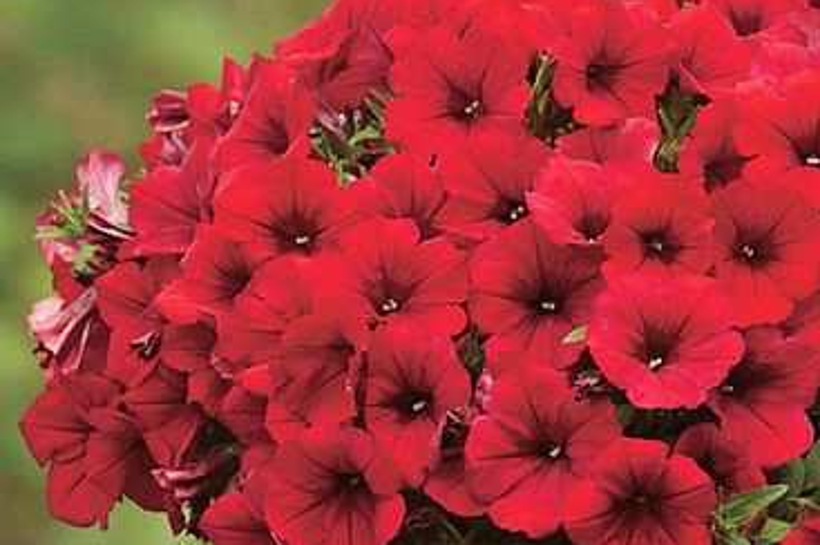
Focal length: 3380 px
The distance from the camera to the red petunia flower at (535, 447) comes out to 1193 mm.
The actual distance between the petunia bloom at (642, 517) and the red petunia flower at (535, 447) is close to 46 mm.
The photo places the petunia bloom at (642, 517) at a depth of 1181 mm.
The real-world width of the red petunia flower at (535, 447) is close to 57 mm.
